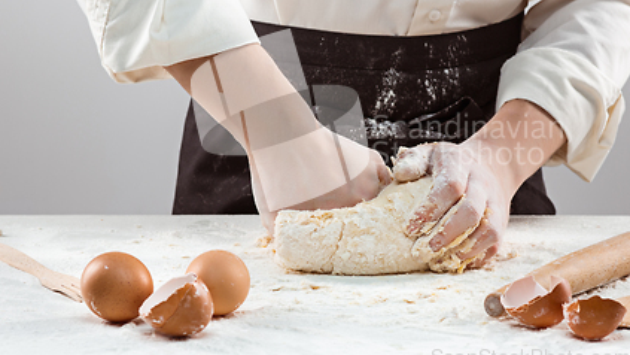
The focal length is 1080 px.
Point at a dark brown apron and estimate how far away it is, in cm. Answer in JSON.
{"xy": [387, 103], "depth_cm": 114.4}
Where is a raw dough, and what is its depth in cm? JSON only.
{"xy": [362, 237], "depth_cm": 92.7}
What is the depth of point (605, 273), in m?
0.880
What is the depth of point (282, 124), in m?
0.956
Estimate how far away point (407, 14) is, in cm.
111.3
